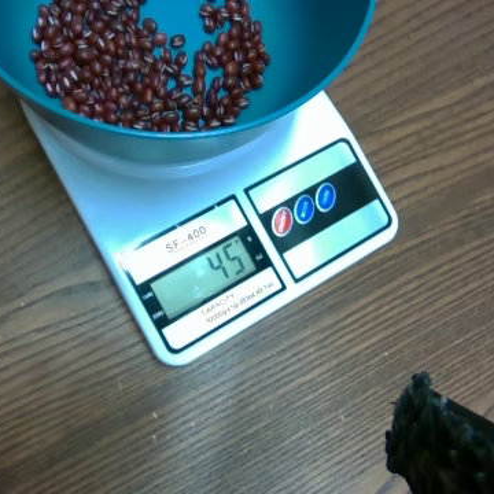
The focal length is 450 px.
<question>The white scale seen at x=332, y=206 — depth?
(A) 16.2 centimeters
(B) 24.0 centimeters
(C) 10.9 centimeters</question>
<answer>B</answer>
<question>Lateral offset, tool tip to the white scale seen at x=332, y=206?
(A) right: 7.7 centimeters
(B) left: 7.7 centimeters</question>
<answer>A</answer>
